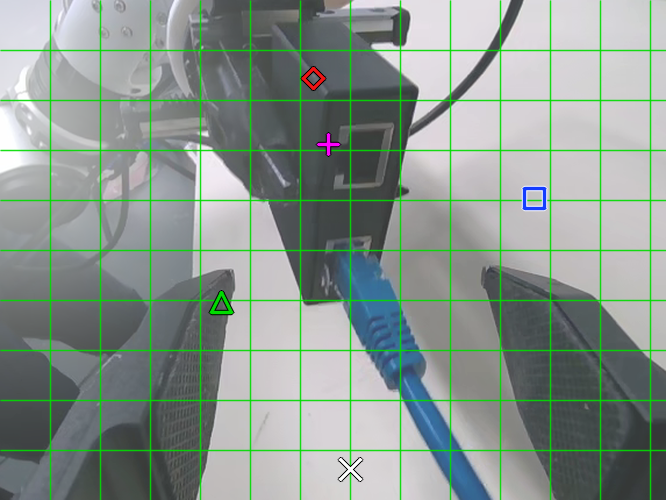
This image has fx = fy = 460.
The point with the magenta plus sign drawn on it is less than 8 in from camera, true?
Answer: Yep.
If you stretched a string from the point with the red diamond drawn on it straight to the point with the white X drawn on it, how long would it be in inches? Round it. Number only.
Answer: 6
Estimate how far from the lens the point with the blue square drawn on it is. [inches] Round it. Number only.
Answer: 10
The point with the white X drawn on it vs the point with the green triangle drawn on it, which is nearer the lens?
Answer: point with the green triangle drawn on it
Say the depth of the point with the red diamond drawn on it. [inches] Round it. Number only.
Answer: 4
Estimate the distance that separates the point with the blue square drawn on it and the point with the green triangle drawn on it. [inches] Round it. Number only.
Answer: 8
